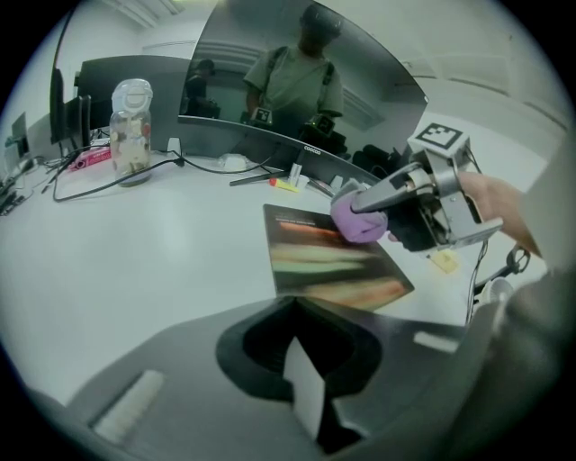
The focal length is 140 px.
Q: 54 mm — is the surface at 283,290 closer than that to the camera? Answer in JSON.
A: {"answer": false}
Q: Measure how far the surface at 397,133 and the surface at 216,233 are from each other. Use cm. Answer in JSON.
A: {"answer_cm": 53}
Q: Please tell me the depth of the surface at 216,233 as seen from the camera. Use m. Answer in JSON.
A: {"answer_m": 0.15}
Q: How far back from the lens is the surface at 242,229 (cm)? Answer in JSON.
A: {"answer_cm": 17}
